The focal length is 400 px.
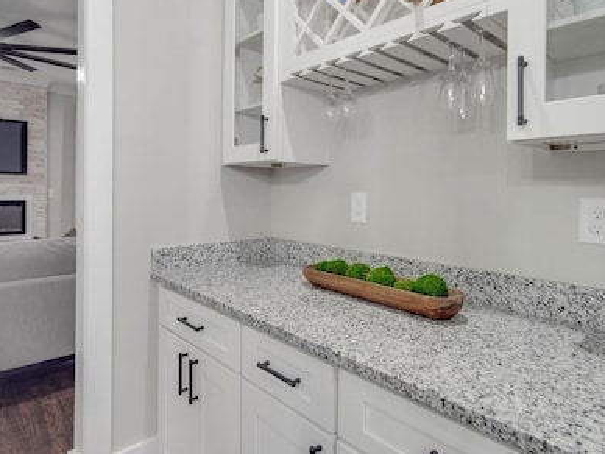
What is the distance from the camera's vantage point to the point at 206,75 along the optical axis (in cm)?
174

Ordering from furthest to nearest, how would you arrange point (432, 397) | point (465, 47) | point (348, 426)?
1. point (465, 47)
2. point (348, 426)
3. point (432, 397)

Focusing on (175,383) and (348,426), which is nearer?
(348,426)

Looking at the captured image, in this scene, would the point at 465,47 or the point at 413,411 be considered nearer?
the point at 413,411

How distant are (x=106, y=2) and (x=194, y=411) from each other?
1.50 metres

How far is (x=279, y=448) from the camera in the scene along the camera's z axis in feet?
3.52

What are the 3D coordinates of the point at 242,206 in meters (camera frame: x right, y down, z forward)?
(-0.29, -0.11, 1.95)

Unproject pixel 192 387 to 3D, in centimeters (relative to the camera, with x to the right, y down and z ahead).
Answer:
(-37, 53, 140)

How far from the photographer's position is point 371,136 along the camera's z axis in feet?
5.15

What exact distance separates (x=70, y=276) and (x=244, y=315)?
184cm

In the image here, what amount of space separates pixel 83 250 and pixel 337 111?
1.06 m

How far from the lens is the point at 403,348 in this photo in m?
0.90

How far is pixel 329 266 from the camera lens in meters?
1.41

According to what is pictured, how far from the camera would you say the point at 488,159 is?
1.25m

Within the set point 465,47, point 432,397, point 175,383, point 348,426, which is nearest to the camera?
point 432,397

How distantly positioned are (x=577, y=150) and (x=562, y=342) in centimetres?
50

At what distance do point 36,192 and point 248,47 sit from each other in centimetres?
479

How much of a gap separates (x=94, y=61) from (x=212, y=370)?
1.16 metres

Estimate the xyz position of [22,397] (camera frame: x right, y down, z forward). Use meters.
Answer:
(-1.60, 0.96, 2.38)

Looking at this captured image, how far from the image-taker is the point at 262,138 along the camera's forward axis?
1584mm

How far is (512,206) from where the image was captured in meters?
1.21

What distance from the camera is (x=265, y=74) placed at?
60.6 inches

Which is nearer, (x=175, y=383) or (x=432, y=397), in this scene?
(x=432, y=397)
